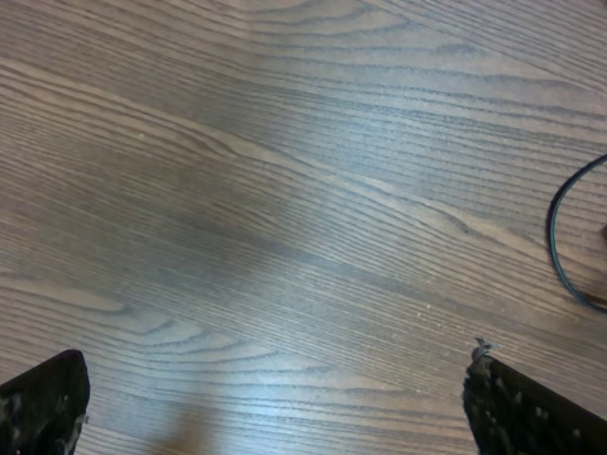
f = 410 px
What's the z-distance of the surface at (34, 197) from the camera? Roughly is fine. It's roughly 0.32 meters from the lens.
what is distance of the surface at (591, 187) to the camera
Roughly is fine. It's roughly 0.35 meters from the lens.
Is the surface at (154, 286) at less than 0.8 meters from the camera? Yes or no? Yes.
